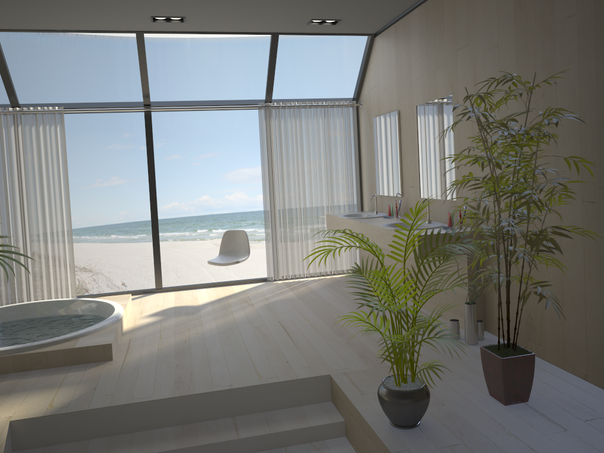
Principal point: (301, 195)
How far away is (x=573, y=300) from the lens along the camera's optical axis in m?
3.06

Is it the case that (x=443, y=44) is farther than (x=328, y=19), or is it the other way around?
(x=328, y=19)

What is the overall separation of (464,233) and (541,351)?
1.26 meters

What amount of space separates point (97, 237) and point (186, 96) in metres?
4.94

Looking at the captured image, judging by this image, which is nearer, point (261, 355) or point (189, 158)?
point (261, 355)

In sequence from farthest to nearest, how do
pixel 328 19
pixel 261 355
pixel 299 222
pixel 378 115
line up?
pixel 299 222, pixel 378 115, pixel 328 19, pixel 261 355

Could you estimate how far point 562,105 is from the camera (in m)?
3.06

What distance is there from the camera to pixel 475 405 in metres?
2.77

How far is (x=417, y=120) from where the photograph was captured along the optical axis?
4892 mm

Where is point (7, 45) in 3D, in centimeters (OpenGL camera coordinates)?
(-782, 398, -1386)

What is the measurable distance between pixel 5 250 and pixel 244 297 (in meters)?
3.35

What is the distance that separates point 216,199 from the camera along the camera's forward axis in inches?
637

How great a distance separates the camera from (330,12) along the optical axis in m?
4.88

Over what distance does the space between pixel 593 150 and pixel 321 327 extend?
2.43 metres

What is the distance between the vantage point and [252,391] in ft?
10.4

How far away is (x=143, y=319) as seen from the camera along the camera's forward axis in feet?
15.8

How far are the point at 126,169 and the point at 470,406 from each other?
14.2 meters

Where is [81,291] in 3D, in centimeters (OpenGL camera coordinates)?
(-634, -275, -1498)

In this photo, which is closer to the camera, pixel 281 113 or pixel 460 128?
pixel 460 128

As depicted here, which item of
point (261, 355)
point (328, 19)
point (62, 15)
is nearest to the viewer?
point (261, 355)

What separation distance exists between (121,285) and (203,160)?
446 centimetres

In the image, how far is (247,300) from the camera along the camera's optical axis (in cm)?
534

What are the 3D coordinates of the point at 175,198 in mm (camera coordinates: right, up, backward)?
(-3864, -101, -15944)
